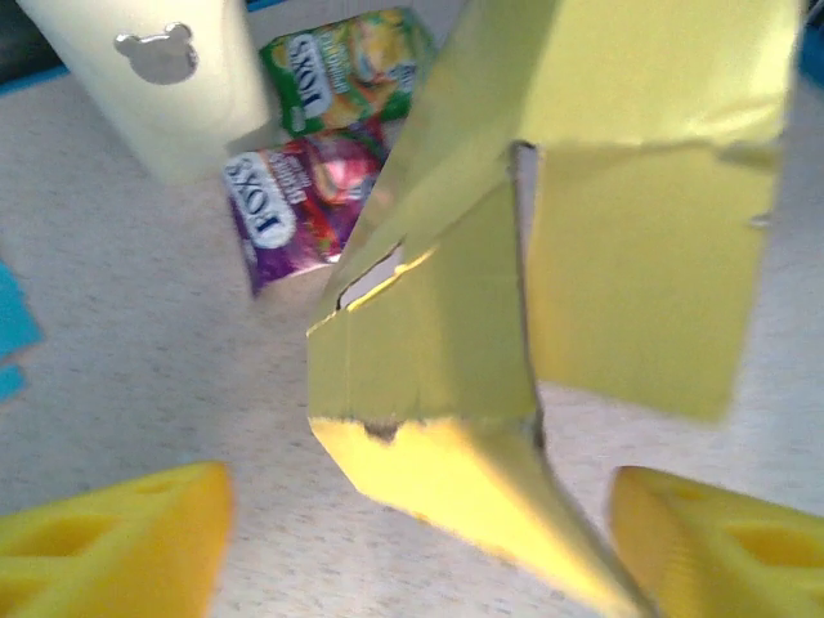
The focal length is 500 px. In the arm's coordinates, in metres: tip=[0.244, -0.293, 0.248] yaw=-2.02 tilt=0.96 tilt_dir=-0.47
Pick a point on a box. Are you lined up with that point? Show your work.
Box: pixel (559, 231)
Where the gripper would land if it went straight down: (408, 548)
Error right in the image: about 0.015 m
Error up in the image: about 0.022 m
Image right, in the arm's axes = (cos(yaw), sin(yaw)) = (cos(-2.02), sin(-2.02)) = (-0.434, -0.901)
Image up, in the arm's axes = (-sin(yaw), cos(yaw)) = (0.901, -0.434)
Move = error right * image right + error up * image up = 0.015 * (-0.434, -0.901) + 0.022 * (0.901, -0.434) = (0.013, -0.023) m
Goal = tip + move = (0.244, -0.293) + (0.013, -0.023) = (0.257, -0.316) m
Distance to move = sqrt(0.013^2 + (-0.023)^2) = 0.026 m
Lined up (within 0.02 m)? 0.026 >= 0.02, so no
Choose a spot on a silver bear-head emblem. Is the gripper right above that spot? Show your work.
Silver bear-head emblem: pixel (164, 58)
Where the gripper would land if it went straight down: (408, 548)
Error right in the image: about -0.166 m
Error up in the image: about 0.285 m
Image right, in the arm's axes = (cos(yaw), sin(yaw)) = (cos(-2.02), sin(-2.02)) = (-0.434, -0.901)
Image up, in the arm's axes = (-sin(yaw), cos(yaw)) = (0.901, -0.434)
Move = error right * image right + error up * image up = -0.166 * (-0.434, -0.901) + 0.285 * (0.901, -0.434) = (0.329, 0.026) m
Goal = tip + move = (0.244, -0.293) + (0.329, 0.026) = (0.573, -0.267) m
Distance to move = sqrt(0.329^2 + 0.026^2) = 0.330 m
Lined up (within 0.02 m)? 0.330 >= 0.02, so no
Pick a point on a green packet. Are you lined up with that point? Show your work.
Green packet: pixel (348, 71)
Where the gripper would land if it went straight down: (408, 548)
Error right in the image: about -0.059 m
Error up in the image: about 0.385 m
Image right, in the arm's axes = (cos(yaw), sin(yaw)) = (cos(-2.02), sin(-2.02)) = (-0.434, -0.901)
Image up, in the arm's axes = (-sin(yaw), cos(yaw)) = (0.901, -0.434)
Move = error right * image right + error up * image up = -0.059 * (-0.434, -0.901) + 0.385 * (0.901, -0.434) = (0.372, -0.114) m
Goal = tip + move = (0.244, -0.293) + (0.372, -0.114) = (0.616, -0.407) m
Distance to move = sqrt(0.372^2 + (-0.114)^2) = 0.389 m
Lined up (within 0.02 m)? 0.389 >= 0.02, so no
